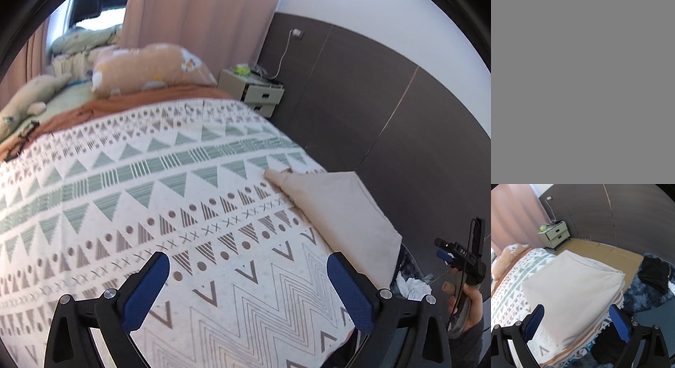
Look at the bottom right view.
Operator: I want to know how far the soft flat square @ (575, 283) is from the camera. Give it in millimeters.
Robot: Approx. 320 millimeters
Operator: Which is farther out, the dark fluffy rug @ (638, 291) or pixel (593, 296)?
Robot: The dark fluffy rug @ (638, 291)
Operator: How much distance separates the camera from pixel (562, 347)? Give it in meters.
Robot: Approx. 0.184 meters
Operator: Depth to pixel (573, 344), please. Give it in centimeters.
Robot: Approx. 22.2 centimeters
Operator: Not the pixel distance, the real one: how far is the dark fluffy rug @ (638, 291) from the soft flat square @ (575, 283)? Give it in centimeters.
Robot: Approx. 61.7 centimeters
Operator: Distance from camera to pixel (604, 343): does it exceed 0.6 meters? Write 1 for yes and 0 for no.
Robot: 0
